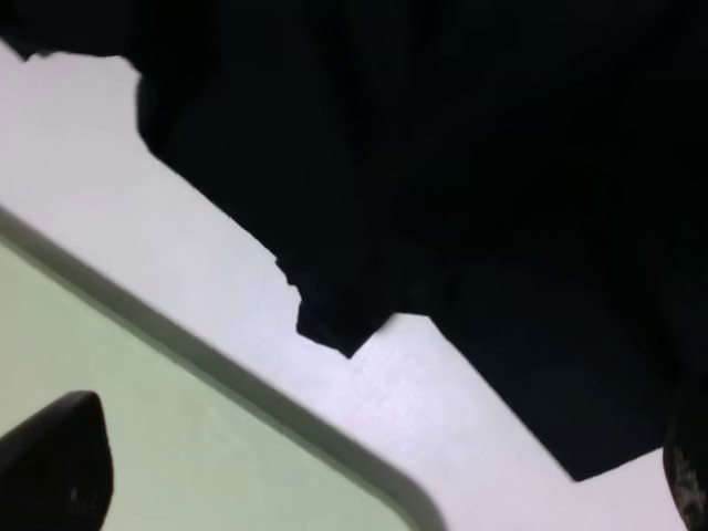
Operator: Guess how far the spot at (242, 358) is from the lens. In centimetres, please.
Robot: 27.6 cm
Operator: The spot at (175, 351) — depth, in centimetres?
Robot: 28.6 cm
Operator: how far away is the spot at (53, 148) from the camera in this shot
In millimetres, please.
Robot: 299 mm
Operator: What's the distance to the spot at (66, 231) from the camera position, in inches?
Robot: 11.8 in
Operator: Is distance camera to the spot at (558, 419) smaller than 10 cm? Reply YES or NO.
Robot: NO
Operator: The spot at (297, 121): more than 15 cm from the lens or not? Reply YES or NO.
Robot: YES
